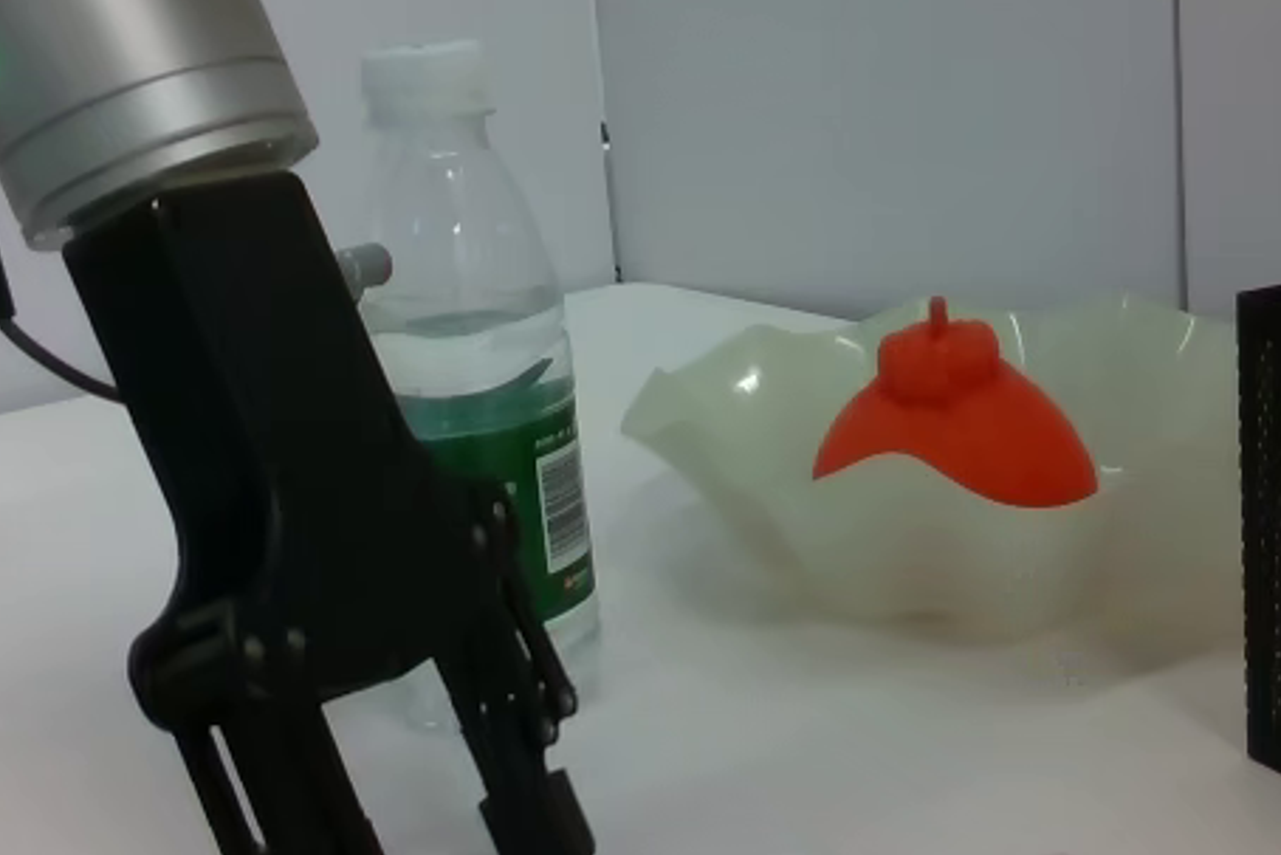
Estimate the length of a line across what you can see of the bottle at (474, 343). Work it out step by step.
Physical size ≈ 17.0 cm
Opposite edges: (379, 55), (583, 674)
Size in the image = √((583 − 379)² + (674 − 55)²) = 652 px
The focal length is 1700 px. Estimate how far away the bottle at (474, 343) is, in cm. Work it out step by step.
Distance from the camera = focal length × physical size ÷ size in the image = 1700 × 17.0 ÷ 652 = 44.3 cm
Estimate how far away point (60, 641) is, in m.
0.535
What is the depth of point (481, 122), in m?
0.438
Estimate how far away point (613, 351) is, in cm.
86.6
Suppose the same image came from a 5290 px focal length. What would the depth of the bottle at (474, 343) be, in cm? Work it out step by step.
Distance from the camera = focal length × physical size ÷ size in the image = 5290 × 17.0 ÷ 652 = 137.9 cm
